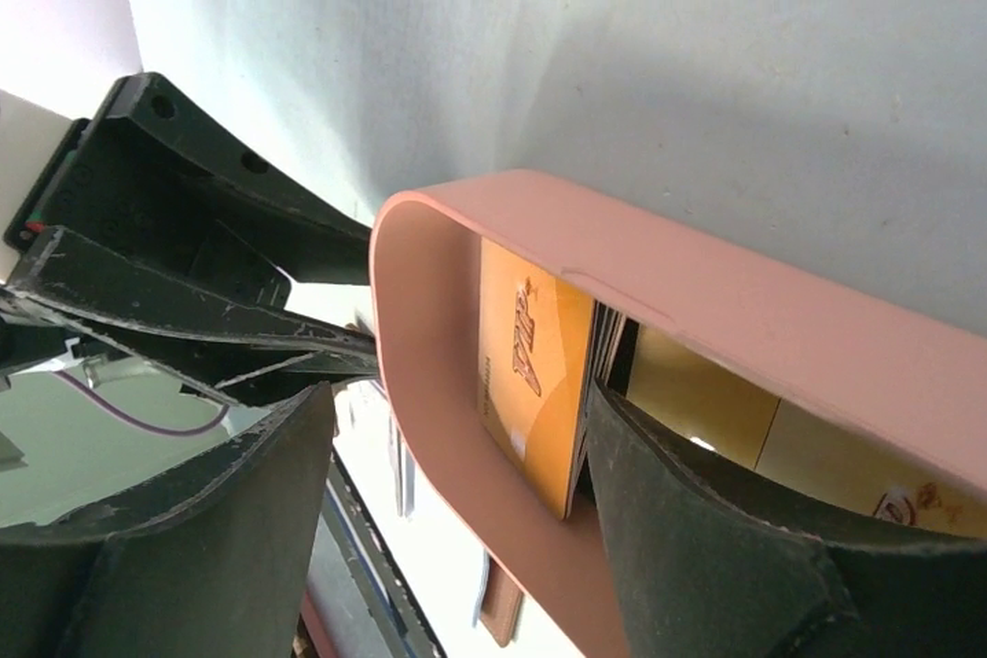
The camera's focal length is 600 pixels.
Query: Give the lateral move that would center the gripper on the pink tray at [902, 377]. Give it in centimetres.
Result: It comes to 6.4 cm right.
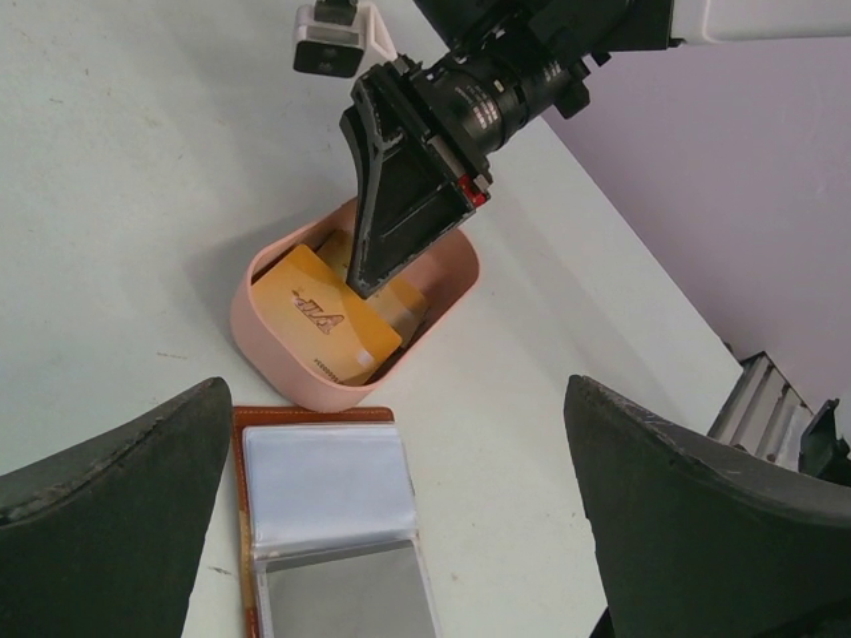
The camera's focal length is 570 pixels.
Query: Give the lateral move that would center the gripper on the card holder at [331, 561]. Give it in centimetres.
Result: It comes to 3.5 cm left.
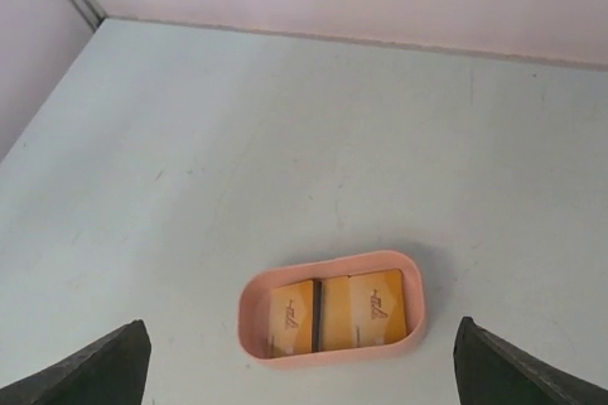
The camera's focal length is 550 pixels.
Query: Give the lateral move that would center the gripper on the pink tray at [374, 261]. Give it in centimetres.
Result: It comes to 7.2 cm right.
